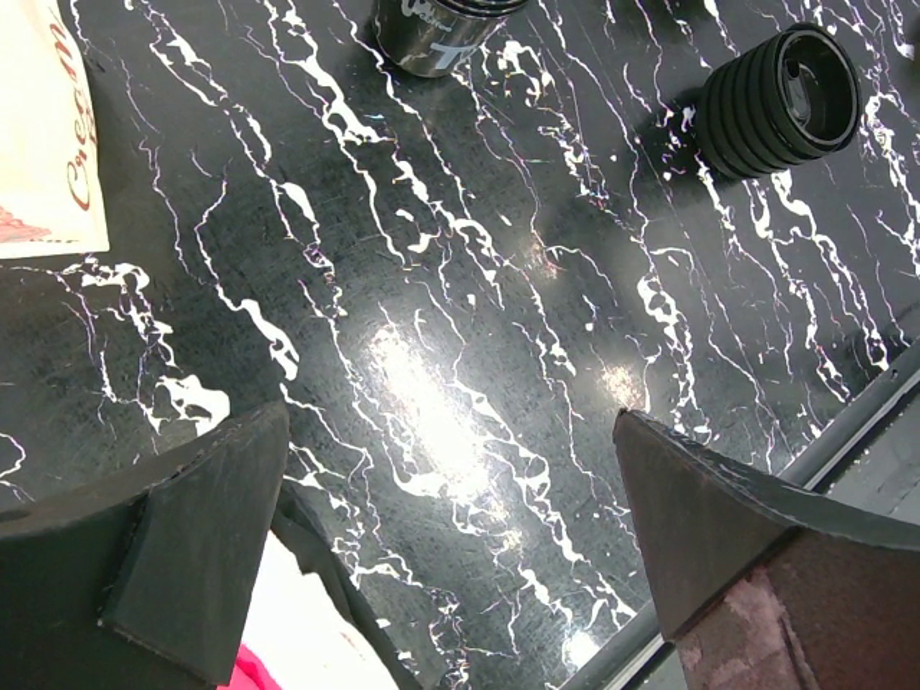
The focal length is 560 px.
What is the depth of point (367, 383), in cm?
34.2
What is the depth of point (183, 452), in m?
0.105
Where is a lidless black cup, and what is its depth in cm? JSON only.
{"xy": [781, 107], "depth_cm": 36.0}
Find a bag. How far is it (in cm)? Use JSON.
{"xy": [52, 214], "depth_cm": 23.0}
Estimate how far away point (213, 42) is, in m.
0.317
